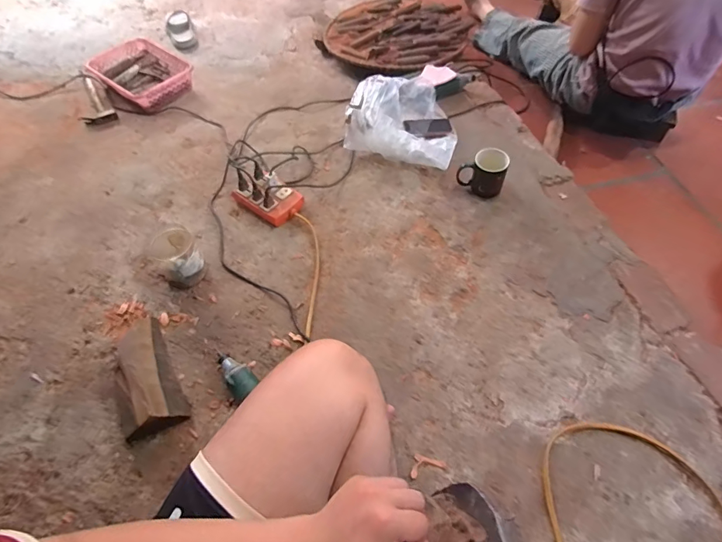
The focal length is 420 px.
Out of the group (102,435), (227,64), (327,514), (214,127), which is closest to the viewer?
(327,514)

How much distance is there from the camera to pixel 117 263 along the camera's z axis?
970 mm

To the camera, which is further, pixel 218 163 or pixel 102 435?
pixel 218 163

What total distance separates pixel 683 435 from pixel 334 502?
663mm

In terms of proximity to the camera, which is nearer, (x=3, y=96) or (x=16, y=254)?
(x=16, y=254)

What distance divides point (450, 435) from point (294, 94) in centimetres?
112.6

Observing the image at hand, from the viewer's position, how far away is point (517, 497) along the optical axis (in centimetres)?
69.8

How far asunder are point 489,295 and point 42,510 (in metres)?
0.875

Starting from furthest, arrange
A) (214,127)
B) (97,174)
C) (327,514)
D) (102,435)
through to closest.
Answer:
(214,127) → (97,174) → (102,435) → (327,514)

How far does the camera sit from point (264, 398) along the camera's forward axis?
1.810 feet

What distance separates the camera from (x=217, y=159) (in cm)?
118.2

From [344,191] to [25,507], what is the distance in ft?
2.856

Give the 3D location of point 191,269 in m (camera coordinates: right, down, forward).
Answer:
(-0.363, -0.004, 0.898)

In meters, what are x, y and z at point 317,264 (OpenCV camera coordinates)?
(-0.100, -0.016, 0.964)

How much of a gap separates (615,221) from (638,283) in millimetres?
302

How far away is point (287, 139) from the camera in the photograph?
1.234 m

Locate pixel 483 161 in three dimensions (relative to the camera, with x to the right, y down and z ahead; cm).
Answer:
(29.5, -26.4, 100.1)

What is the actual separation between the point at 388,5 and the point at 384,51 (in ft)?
0.994

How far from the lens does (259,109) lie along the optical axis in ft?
4.317

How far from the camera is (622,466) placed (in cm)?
71.7

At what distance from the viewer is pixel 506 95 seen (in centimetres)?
140.2

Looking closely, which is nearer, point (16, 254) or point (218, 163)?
point (16, 254)

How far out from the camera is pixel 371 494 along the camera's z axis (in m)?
0.401
